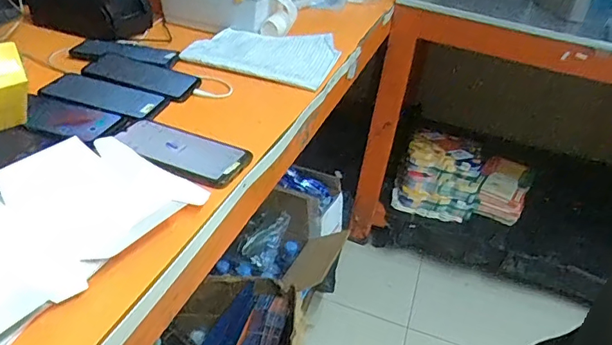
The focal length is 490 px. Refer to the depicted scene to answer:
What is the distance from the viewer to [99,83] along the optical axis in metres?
0.720

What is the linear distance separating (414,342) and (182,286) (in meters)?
1.051

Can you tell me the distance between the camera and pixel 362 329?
4.619ft

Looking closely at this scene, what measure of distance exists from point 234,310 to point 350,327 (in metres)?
0.574

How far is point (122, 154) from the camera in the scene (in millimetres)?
550

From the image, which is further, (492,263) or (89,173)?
(492,263)

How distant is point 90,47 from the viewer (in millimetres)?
795

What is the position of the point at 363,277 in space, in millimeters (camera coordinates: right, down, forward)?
(190, 347, 1622)

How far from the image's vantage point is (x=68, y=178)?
0.508 metres

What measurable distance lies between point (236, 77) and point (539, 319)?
1.283m

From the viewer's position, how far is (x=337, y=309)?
1426 mm

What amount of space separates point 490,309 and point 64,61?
1.400 m

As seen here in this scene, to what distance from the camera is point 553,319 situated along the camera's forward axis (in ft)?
5.014

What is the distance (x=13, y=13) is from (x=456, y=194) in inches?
52.66

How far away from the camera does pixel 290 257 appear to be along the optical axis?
3.913 feet

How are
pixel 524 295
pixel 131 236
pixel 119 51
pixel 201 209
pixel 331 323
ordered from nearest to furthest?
pixel 131 236, pixel 201 209, pixel 119 51, pixel 331 323, pixel 524 295

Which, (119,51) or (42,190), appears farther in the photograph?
(119,51)

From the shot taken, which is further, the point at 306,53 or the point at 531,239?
the point at 531,239

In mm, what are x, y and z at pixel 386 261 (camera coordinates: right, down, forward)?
(264, 293, 1616)

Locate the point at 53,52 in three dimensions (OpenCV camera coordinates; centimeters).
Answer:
(-40.4, -19.2, 78.6)

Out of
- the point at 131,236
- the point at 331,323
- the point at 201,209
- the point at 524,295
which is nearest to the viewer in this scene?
the point at 131,236

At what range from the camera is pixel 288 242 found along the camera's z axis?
1181 millimetres

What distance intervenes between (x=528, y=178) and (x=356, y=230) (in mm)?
701
